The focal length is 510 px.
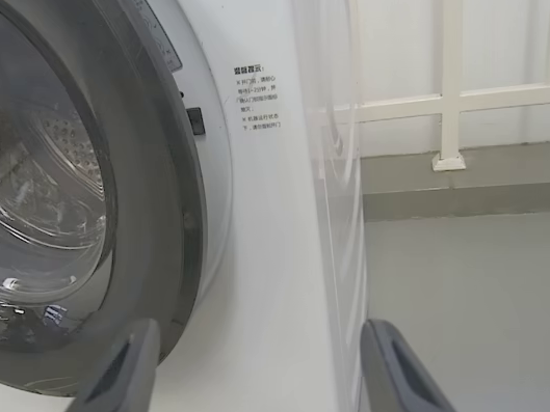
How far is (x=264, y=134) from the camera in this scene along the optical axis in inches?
14.48

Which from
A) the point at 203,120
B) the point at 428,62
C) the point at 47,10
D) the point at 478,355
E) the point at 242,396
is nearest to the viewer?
the point at 47,10

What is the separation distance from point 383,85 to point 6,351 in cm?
95.1

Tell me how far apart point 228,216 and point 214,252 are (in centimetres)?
3.1

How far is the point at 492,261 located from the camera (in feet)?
3.175

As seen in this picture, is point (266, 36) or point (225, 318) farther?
point (225, 318)

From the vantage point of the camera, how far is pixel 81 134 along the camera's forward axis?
0.437 metres

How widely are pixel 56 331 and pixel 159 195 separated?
0.202 m

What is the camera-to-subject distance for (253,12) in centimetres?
33.5

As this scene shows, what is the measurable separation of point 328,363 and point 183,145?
0.814ft

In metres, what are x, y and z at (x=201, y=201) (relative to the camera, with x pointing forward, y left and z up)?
(0.322, 0.048, 0.003)

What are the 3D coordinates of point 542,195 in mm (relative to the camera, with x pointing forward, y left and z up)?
(1098, -549, 20)

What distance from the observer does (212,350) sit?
47.0cm

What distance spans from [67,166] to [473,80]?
3.227ft

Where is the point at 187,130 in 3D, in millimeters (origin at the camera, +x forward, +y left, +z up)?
(307, 54, 45)

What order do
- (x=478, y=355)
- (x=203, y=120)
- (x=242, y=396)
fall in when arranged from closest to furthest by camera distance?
(x=203, y=120)
(x=242, y=396)
(x=478, y=355)

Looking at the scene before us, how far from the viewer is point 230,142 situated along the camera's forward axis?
1.238 ft

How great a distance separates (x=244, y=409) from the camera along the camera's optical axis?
496 mm

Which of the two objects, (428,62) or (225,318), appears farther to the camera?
(428,62)

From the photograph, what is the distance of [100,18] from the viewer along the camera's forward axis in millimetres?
279

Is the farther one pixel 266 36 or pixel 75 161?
pixel 75 161

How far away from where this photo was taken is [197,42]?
354 millimetres

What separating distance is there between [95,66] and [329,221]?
20.9 cm
